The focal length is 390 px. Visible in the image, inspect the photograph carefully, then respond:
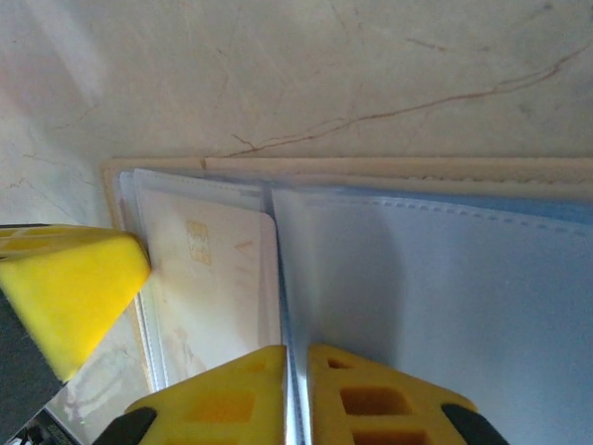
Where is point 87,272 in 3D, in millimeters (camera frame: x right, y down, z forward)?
(-57, 13, 104)

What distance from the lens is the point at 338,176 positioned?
0.264ft

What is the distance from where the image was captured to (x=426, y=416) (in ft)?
0.199

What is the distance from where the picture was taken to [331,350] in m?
0.085

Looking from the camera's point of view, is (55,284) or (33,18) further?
(33,18)

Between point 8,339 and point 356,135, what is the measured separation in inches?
3.63

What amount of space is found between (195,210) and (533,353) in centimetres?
8.0

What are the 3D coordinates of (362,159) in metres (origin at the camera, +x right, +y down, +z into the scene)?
(0.013, -0.012, 0.076)

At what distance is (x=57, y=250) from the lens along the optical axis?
0.099 metres

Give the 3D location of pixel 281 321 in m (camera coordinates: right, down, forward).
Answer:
(-0.004, 0.023, 0.093)

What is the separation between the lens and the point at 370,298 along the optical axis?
0.253 feet

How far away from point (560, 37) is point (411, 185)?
3.0 cm

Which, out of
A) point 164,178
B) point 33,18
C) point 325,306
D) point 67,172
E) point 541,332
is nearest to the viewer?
point 541,332

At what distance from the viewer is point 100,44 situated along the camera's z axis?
4.55 inches

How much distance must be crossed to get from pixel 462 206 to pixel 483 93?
0.018m

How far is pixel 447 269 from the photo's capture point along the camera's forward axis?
0.216 ft

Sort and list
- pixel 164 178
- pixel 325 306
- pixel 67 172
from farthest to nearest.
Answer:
pixel 67 172 → pixel 164 178 → pixel 325 306

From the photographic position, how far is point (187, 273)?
0.375ft

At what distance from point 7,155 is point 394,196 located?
0.215 meters

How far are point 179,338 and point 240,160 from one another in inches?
2.78

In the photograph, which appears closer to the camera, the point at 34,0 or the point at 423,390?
the point at 423,390

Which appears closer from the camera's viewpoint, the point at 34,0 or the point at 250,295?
the point at 250,295

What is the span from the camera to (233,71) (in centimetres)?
8.8
